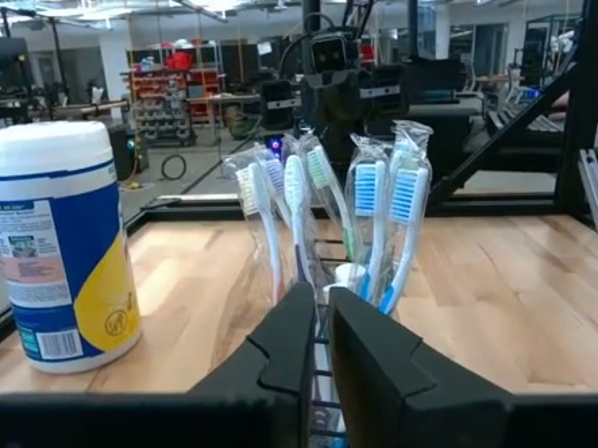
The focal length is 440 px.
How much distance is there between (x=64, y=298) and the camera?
1.193 ft

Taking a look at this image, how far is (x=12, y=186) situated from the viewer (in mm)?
326

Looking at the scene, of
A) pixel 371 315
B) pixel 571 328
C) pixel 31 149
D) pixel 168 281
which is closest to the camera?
pixel 371 315

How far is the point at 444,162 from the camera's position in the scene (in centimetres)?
100.6

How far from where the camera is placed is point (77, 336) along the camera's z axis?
375 mm

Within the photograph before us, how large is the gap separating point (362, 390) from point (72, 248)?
1.120ft

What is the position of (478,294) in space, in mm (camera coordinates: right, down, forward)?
(200, 79, 495)

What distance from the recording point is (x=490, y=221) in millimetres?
707

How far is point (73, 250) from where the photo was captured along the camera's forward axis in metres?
0.355

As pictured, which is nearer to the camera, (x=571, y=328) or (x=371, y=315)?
(x=371, y=315)

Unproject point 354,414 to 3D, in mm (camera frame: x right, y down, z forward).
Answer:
(10, 36, 83)

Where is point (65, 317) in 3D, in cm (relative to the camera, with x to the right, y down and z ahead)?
(-20.3, 8.1, 36.8)

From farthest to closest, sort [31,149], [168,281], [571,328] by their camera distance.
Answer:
[168,281] > [571,328] > [31,149]

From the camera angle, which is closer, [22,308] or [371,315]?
[371,315]

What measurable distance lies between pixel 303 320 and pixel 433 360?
0.026 meters

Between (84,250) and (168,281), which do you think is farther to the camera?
(168,281)

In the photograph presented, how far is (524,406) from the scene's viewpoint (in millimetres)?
36

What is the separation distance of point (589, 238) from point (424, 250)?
23.6cm

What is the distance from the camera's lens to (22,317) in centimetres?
37.1

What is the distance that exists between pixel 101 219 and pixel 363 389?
0.346m

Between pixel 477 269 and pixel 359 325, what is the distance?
0.516m

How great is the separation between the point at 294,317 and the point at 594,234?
0.703 meters

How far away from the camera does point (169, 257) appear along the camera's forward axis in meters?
0.628
